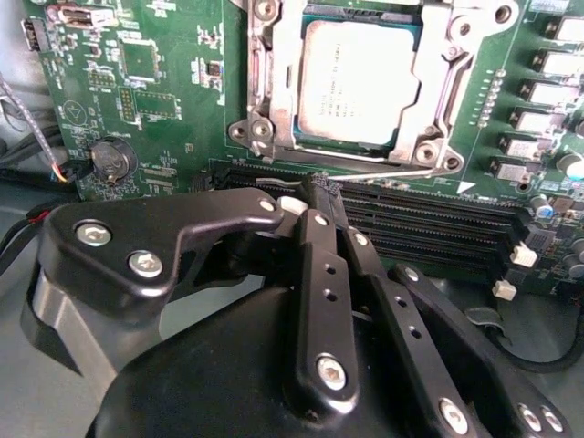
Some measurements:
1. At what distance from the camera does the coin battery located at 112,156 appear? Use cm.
17.9 cm
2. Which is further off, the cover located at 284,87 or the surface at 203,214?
The cover located at 284,87
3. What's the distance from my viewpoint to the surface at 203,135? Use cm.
16.9 cm
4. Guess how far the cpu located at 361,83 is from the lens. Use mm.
136 mm
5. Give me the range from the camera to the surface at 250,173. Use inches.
6.8 in
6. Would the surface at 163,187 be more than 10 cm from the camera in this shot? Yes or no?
Yes
